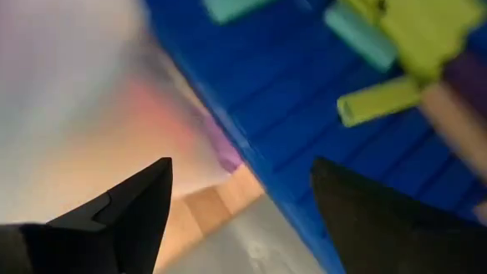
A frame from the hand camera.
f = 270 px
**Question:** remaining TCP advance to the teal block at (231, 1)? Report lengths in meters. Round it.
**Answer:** roughly 0.18 m

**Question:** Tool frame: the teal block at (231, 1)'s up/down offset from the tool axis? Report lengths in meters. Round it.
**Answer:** up 0.07 m

